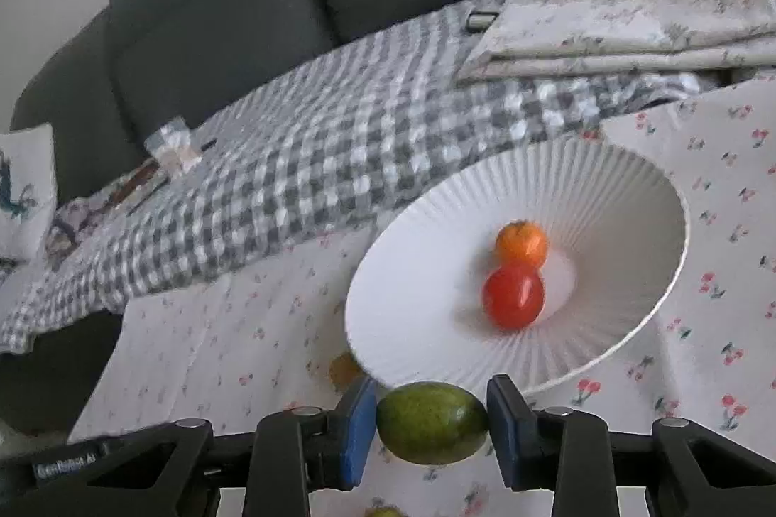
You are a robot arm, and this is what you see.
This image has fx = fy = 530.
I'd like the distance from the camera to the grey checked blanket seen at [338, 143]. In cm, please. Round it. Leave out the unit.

51

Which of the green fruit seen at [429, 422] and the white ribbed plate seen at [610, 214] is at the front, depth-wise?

green fruit

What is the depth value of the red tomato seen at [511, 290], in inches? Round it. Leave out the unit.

12

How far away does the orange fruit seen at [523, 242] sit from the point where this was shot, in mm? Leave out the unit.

325

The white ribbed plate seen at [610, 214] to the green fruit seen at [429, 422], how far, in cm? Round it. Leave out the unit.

23

